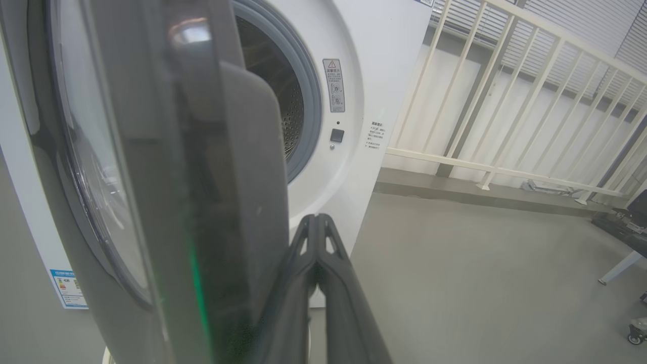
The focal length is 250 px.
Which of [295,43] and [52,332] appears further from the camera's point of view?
[52,332]

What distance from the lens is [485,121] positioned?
5.135 ft

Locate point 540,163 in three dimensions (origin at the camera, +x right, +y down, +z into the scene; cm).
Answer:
(159.4, -23.7, 177.4)

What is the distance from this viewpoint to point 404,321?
0.705 m

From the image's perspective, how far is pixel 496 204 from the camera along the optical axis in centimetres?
166.1

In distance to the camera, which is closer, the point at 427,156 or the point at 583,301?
the point at 583,301

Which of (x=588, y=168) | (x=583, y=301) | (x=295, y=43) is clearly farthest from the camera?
(x=588, y=168)

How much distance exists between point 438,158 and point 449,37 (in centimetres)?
68.1

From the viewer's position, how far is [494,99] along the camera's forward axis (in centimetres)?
150.8

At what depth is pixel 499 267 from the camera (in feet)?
3.456

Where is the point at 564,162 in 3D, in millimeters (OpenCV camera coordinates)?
(1832, -250, 1815)

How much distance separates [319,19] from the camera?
35.9cm

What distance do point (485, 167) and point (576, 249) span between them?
0.690 m

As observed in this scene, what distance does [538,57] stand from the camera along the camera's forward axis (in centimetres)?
141.9

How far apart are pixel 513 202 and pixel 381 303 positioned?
1495 mm

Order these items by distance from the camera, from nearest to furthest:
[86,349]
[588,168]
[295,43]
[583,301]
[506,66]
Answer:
1. [295,43]
2. [86,349]
3. [583,301]
4. [506,66]
5. [588,168]

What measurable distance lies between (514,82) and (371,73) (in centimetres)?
159.5

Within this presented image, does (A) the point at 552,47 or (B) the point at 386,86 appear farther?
(A) the point at 552,47

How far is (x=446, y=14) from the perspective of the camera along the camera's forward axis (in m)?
1.238

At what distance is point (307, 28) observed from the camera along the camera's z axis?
36.4cm

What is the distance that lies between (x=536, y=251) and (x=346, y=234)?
128.7 cm

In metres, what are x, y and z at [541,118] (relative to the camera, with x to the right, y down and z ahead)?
(1.454, -0.517, 1.602)

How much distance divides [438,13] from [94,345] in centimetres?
175.0
